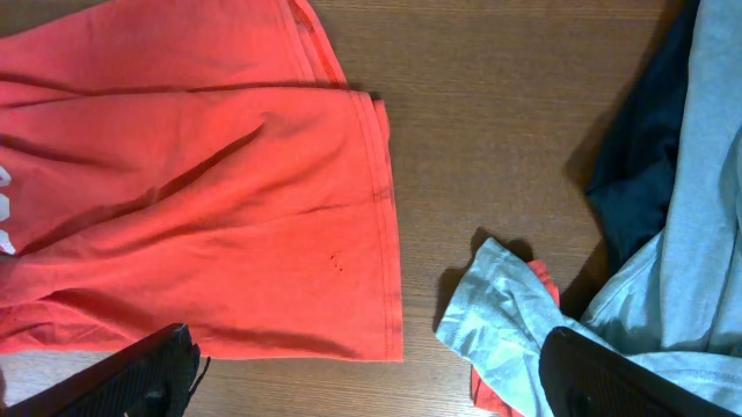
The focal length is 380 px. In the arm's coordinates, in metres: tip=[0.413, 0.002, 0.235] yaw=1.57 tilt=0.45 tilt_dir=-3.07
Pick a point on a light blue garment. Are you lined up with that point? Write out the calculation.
Light blue garment: at (663, 316)
Where the gripper would land: (377, 251)
Offset right in the image ≈ 0.224 m
Offset up in the image ≈ -0.045 m
Image right, in the arm's axes = (cos(yaw), sin(yaw)) = (cos(1.57), sin(1.57)) = (0.001, 1.000)
Image up, in the arm's axes = (-sin(yaw), cos(yaw)) = (-1.000, 0.001)
Move = offset right · image right + offset up · image up = 0.224 · (0.001, 1.000) + (-0.045) · (-1.000, 0.001) = (0.045, 0.224) m
Target = tip + move = (0.413, 0.002) + (0.045, 0.224) = (0.458, 0.226) m
Distance to move = √(0.045² + 0.224²) = 0.228 m
Lined up (within 0.02 m)? 0.228 ≥ 0.02, so no
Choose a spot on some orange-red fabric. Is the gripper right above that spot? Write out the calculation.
Orange-red fabric: at (197, 191)
Where the gripper would land: (377, 251)
Offset right in the image ≈ -0.159 m
Offset up in the image ≈ 0.052 m
Image right, in the arm's axes = (cos(yaw), sin(yaw)) = (cos(1.57), sin(1.57)) = (0.001, 1.000)
Image up, in the arm's axes = (-sin(yaw), cos(yaw)) = (-1.000, 0.001)
Move = offset right · image right + offset up · image up = -0.159 · (0.001, 1.000) + 0.052 · (-1.000, 0.001) = (-0.052, -0.159) m
Target = tip + move = (0.413, 0.002) + (-0.052, -0.159) = (0.361, -0.157) m
Distance to move = √((-0.052)² + (-0.159)²) = 0.167 m
Lined up (within 0.02 m)? 0.167 ≥ 0.02, so no
